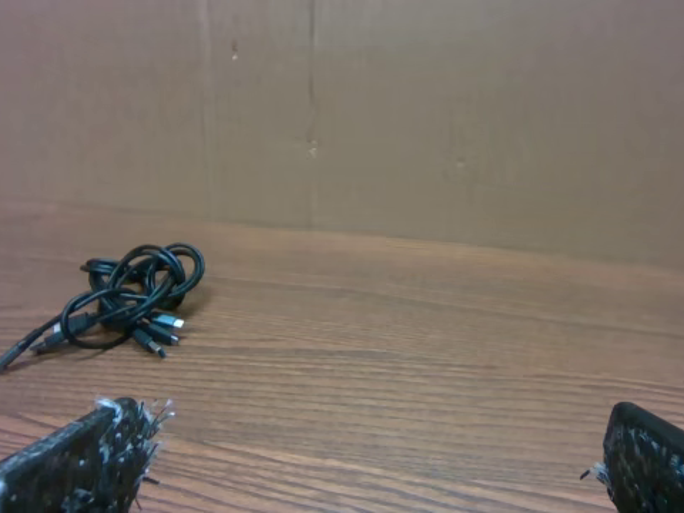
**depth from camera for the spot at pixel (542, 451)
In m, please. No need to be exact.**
0.31 meters, roughly.

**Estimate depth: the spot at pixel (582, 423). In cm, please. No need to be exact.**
The depth is 33 centimeters.

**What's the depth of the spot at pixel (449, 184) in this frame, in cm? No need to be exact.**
The camera is 59 centimeters from the spot at pixel (449, 184).

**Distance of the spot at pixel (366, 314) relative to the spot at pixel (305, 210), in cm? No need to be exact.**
They're about 24 centimeters apart.

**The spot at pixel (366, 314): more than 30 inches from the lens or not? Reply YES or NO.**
NO.

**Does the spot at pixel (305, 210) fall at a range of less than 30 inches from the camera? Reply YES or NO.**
YES.

